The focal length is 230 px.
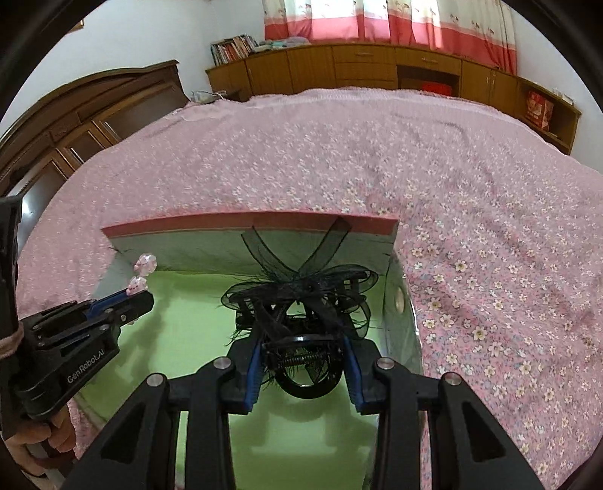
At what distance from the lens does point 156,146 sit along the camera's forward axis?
525 mm

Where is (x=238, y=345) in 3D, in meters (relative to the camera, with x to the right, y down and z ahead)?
(-0.026, 0.034, 0.088)

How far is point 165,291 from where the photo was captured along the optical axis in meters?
0.211

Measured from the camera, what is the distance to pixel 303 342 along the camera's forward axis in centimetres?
9.2

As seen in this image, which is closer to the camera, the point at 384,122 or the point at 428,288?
the point at 428,288

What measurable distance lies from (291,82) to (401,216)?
1.972m

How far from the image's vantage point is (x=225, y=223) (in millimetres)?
146

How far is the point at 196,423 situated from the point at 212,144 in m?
0.455

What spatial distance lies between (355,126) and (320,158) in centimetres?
10.1

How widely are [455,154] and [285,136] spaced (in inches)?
10.52

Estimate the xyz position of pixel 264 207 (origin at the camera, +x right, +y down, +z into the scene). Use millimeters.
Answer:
(-41, -60, 248)

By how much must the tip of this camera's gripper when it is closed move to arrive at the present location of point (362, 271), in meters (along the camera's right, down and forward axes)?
(0.032, -0.031, -0.005)

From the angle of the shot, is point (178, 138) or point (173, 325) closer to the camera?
point (173, 325)

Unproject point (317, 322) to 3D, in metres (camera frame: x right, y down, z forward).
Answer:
(0.007, 0.028, 0.106)

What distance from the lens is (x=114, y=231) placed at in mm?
171

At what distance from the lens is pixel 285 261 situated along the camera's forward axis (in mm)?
161

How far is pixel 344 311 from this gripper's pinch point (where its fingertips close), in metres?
0.028

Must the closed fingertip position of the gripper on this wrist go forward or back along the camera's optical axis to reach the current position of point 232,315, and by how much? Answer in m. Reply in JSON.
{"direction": "forward", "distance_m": 0.056}

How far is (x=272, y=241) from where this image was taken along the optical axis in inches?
5.87

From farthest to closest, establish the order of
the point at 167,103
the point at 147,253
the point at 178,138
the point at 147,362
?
the point at 167,103 > the point at 178,138 > the point at 147,253 > the point at 147,362

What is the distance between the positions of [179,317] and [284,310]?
0.455 feet

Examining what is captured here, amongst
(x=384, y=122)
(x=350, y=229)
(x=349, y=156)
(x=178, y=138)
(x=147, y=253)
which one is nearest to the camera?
(x=350, y=229)

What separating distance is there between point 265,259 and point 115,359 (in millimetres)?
198

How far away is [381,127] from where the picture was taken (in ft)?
1.011

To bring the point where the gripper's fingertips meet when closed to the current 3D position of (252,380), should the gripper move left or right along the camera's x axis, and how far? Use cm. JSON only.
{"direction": "left", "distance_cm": 1.8}

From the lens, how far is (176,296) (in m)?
0.206

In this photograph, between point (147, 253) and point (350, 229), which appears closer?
point (350, 229)
